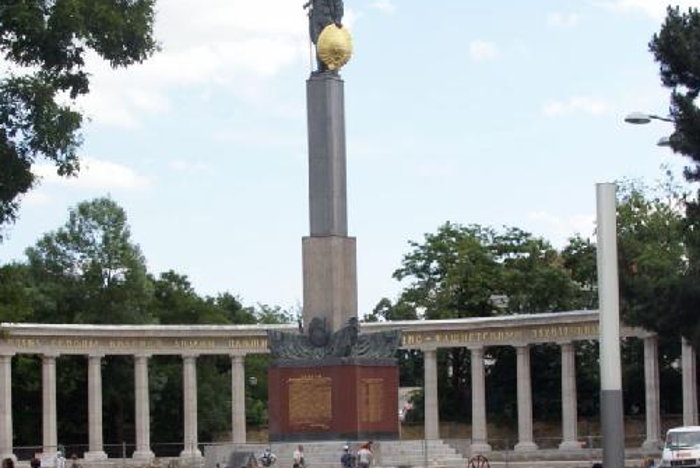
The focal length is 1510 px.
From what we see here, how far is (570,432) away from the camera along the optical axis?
238ft

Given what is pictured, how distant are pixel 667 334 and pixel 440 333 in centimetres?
3870

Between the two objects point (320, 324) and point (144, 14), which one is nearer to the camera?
point (144, 14)

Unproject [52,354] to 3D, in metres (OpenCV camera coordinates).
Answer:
(-14.32, 5.77, 72.11)

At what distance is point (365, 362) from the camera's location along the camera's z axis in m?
49.4

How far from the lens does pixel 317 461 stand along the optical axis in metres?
50.5

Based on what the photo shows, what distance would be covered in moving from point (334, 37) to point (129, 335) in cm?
2613

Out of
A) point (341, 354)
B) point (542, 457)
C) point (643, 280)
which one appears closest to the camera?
point (643, 280)

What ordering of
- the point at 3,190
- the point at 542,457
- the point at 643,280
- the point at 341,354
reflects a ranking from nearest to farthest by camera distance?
the point at 3,190 → the point at 643,280 → the point at 341,354 → the point at 542,457

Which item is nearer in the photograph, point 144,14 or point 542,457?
point 144,14

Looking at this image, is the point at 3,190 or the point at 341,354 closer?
the point at 3,190

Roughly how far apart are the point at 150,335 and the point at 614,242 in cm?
6080

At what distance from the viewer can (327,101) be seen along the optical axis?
2068 inches

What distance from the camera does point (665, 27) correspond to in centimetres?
3575

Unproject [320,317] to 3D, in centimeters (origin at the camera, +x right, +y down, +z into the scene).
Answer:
(-98, 281, 5057)

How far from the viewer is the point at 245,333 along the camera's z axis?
74898mm

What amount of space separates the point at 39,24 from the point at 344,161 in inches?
1304

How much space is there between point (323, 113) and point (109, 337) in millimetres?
25821

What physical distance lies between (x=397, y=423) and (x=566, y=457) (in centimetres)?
2119

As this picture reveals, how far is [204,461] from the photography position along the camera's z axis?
69.4m

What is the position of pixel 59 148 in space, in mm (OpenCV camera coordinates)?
(-3774, -1106, 19625)

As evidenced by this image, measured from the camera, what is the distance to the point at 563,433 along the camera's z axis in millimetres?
73461

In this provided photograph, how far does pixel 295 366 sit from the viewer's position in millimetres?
49541
